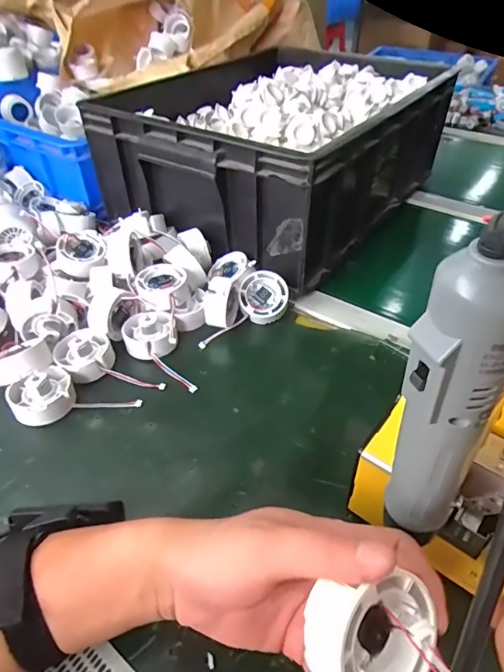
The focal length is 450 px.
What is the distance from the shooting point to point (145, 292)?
1.554ft

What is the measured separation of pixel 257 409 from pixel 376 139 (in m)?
0.340

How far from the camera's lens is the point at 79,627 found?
0.784 ft

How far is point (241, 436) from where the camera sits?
0.394m

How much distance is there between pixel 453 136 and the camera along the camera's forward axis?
103.6cm

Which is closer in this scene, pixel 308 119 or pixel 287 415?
pixel 287 415

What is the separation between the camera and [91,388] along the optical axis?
44.4 cm

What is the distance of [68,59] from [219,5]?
306 mm

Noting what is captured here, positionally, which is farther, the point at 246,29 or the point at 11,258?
the point at 246,29

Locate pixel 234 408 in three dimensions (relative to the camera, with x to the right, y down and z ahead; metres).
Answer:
(-0.016, 0.067, 0.420)

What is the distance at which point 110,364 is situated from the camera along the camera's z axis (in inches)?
17.89

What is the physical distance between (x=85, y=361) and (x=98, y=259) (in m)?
0.143

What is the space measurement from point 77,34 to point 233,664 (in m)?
1.035

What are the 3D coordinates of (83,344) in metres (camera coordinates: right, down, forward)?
(-0.167, 0.009, 0.450)

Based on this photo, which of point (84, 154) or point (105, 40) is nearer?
point (84, 154)

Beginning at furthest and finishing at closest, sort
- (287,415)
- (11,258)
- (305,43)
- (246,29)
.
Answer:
1. (305,43)
2. (246,29)
3. (11,258)
4. (287,415)

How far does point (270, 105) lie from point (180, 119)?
15.0 centimetres

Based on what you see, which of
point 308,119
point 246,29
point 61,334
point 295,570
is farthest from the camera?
point 246,29

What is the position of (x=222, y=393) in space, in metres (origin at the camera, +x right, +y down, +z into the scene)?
(-0.029, 0.055, 0.437)

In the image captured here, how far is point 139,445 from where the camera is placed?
391 mm

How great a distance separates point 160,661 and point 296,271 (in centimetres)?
38.4

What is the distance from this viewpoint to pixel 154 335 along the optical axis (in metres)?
0.470

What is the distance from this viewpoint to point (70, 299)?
1.573ft
